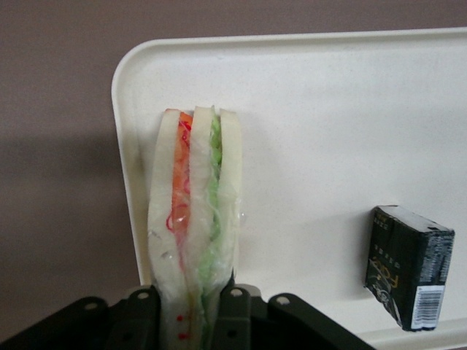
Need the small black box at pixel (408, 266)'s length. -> 7.7 cm
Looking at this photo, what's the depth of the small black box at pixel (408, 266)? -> 18.2 cm
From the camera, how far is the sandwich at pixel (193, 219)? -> 12.5 cm
